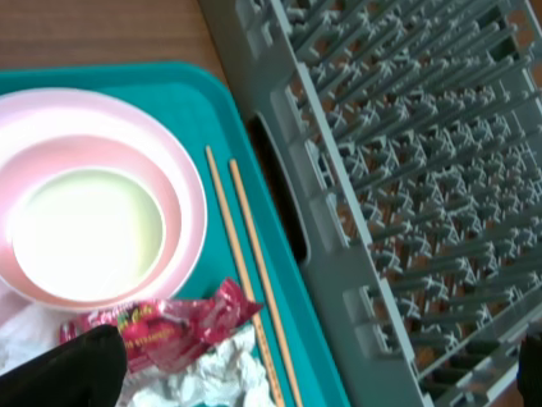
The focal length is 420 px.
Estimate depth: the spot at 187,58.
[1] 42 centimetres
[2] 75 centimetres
1

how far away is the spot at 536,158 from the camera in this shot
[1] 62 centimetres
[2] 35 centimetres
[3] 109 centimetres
1

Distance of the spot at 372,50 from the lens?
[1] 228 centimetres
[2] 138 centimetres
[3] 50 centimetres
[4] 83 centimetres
3

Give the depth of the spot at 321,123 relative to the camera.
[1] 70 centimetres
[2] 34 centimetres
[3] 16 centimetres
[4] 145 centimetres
2

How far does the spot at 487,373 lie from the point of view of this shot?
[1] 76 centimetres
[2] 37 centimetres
2

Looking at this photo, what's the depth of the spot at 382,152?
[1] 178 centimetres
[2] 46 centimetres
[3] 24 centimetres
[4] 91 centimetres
2

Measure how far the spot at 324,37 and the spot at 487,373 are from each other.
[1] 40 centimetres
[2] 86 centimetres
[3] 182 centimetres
1

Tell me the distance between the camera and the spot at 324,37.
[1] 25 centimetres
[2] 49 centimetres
2

